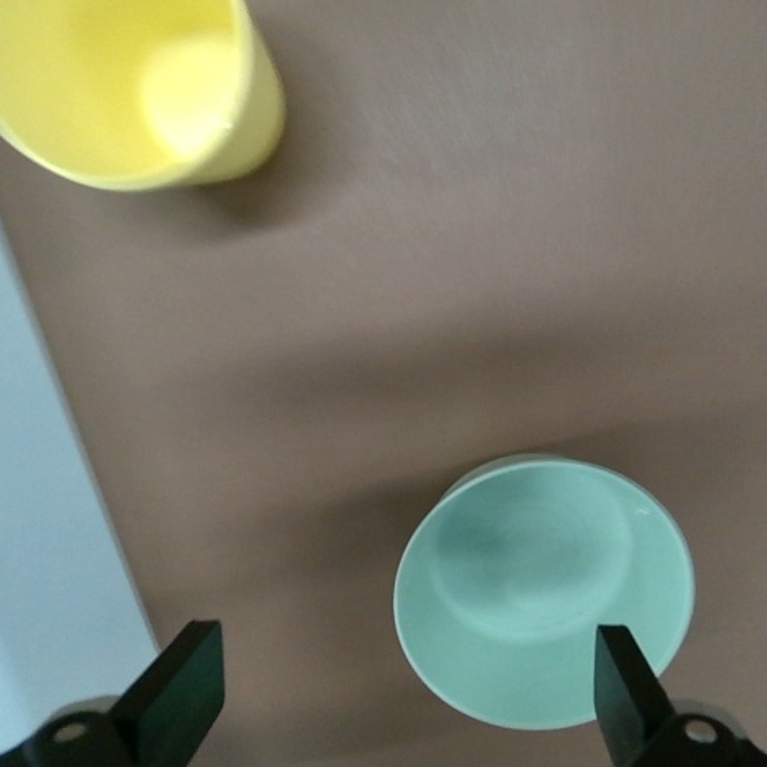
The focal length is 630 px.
Relative to where the hand is now, is the bowl at column 545, row 590 left or right? -> right
camera to the bowl at column 545, row 590 distance pls
Use centimeters. Digits only. -> 30.3
